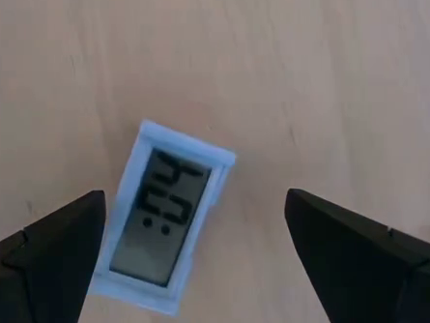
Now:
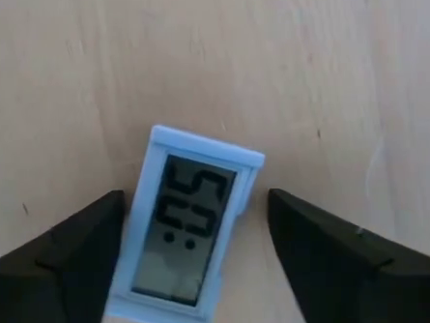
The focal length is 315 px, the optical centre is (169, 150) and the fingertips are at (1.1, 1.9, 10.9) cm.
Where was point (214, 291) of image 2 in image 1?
[184, 273]
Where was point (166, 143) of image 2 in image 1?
[152, 137]
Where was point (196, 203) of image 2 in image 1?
[174, 193]
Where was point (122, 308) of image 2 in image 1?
[100, 286]
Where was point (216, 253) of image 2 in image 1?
[189, 240]
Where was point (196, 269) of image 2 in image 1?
[169, 253]
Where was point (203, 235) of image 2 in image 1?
[178, 222]
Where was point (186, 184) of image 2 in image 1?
[166, 175]
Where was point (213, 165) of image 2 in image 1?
[191, 161]
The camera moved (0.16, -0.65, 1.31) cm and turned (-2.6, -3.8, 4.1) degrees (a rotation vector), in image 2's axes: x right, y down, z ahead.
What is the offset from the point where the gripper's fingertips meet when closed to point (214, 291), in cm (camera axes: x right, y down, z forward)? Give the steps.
In image 1: (184, 273)
Lens distortion: small
Without the rotation = (184, 273) rotated by (2.6, 3.8, -4.1) degrees = (213, 255)
Disparity in y = 255 - 291 = -36 px
Pixels from centre = 255 - 150 = 105 px
Depth = (focal length * move down - pixels from centre * move ahead) / disparity = (315 * (-0.65) - 105 * 1.31) / (-36) = (-204.75 - 137.55) / (-36) = -342.3 / (-36) = 9.5 cm
Right of the camera = (x - centre x) * depth / focal length = (214 - 169) * 9.5 / 315 = 1.4 cm
Down from the camera = (y - centre y) * depth / focal length = (291 - 150) * 9.5 / 315 = 4.3 cm
From the fingertips = (right, down, depth) - fingertips = (1.4, 4.3, 9.5) - (1.1, 1.9, 10.9) = (0.3, 2.4, -1.4) cm
Would closing now pinch that exact spot? no
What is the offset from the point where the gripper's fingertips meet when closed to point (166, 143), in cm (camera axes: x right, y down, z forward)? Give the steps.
In image 1: (152, 137)
Lens distortion: small
Without the rotation = (152, 137) rotated by (2.6, 3.8, -4.1) degrees = (171, 123)
Disparity in y = 123 - 143 = -20 px
Pixels from centre = 123 - 150 = -27 px
Depth = (focal length * move down - pixels from centre * move ahead) / disparity = (315 * (-0.65) - (-27) * 1.31) / (-20) = (-204.75 - (-35.37)) / (-20) = -169.38 / (-20) = 8.5 cm
Right of the camera = (x - centre x) * depth / focal length = (166 - 169) * 8.5 / 315 = -0.1 cm
Down from the camera = (y - centre y) * depth / focal length = (143 - 150) * 8.5 / 315 = -0.2 cm
From the fingertips = (right, down, depth) - fingertips = (-0.1, -0.2, 8.5) - (1.1, 1.9, 10.9) = (-1.2, -2.1, -2.4) cm
Would closing now pinch that exact spot? no
